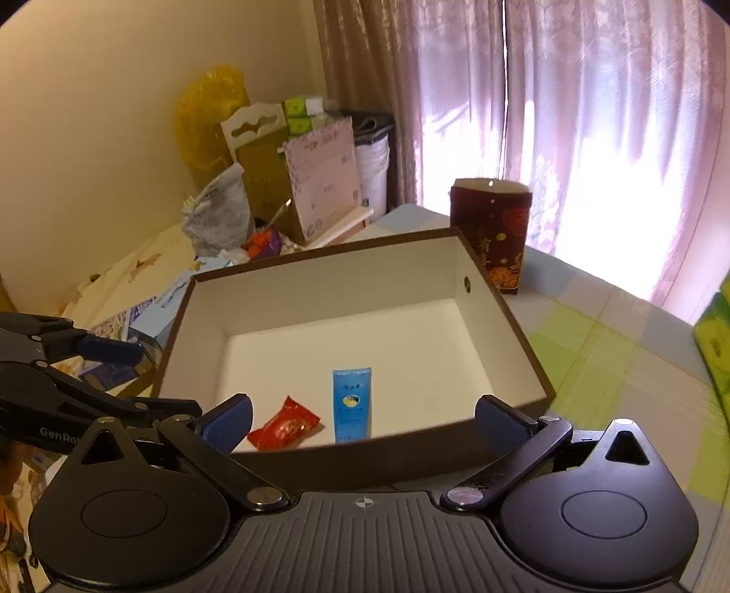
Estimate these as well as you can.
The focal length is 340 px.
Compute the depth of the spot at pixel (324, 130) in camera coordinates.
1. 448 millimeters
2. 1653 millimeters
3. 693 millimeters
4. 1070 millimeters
4
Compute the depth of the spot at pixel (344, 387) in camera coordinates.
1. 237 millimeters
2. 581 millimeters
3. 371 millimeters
3
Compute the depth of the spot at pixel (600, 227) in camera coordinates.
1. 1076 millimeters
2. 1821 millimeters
1
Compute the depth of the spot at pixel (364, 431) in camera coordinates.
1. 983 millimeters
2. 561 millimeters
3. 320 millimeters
3
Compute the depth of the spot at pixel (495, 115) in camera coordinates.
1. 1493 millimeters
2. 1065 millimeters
2
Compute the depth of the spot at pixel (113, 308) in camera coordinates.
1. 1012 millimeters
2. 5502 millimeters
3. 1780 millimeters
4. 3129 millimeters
1
